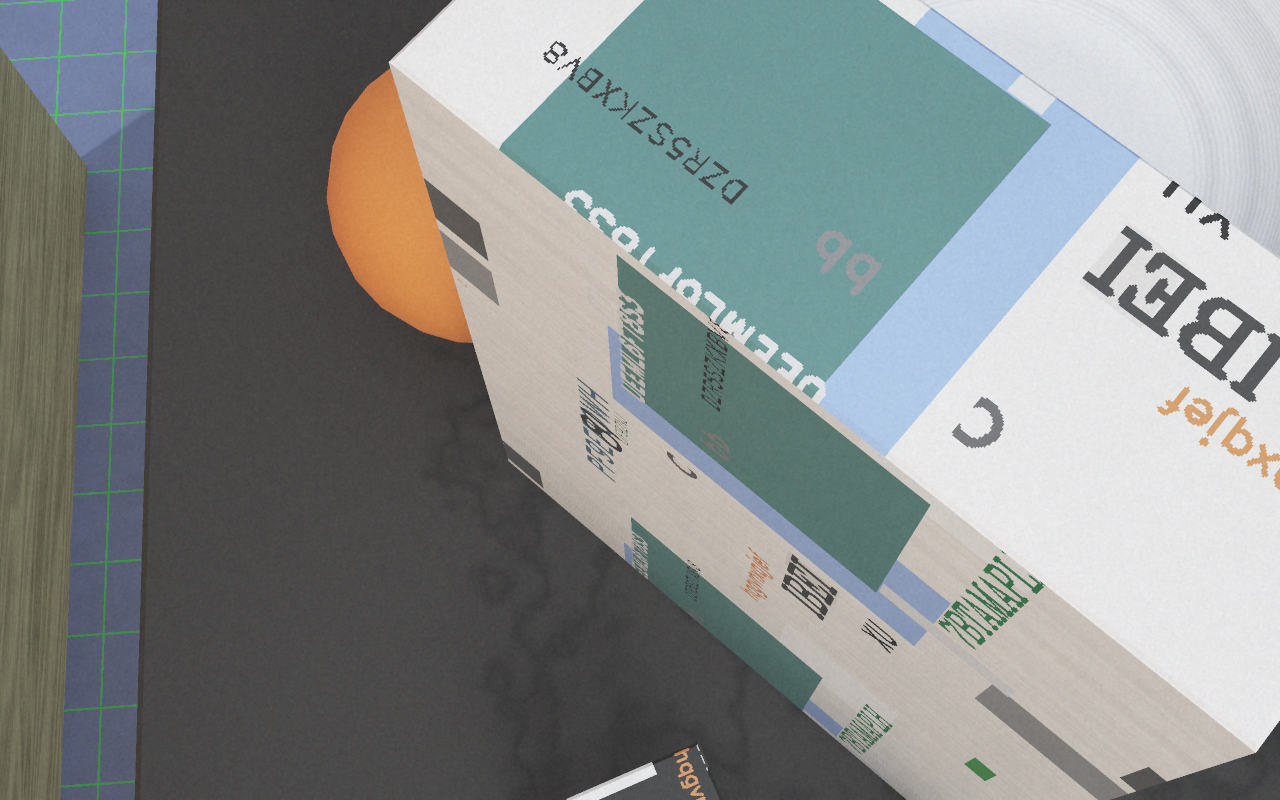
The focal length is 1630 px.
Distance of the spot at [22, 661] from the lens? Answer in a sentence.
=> The spot at [22, 661] sits about 1217 mm away.
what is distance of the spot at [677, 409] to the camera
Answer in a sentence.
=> I'd say 270 mm.
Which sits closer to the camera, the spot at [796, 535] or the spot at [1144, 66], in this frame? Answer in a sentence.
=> I'd say the spot at [796, 535].
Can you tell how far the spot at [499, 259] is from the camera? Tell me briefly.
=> Around 276 mm.
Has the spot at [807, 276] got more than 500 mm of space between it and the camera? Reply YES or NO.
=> NO.
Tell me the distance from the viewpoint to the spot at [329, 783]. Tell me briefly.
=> 402 mm or so.
